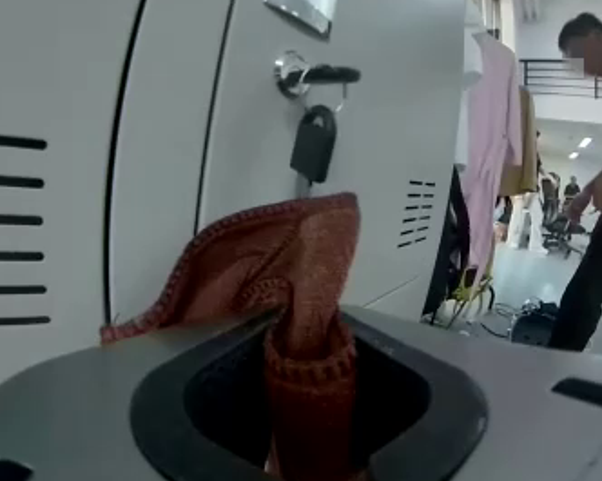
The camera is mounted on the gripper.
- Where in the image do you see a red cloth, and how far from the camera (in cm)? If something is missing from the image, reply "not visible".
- (254, 258), 10.4 cm
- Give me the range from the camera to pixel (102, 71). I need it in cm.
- 6.0 cm.
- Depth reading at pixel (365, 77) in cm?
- 13.8 cm.
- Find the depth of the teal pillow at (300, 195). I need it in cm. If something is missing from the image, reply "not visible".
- not visible
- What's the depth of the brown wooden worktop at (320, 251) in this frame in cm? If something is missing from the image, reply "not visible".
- not visible
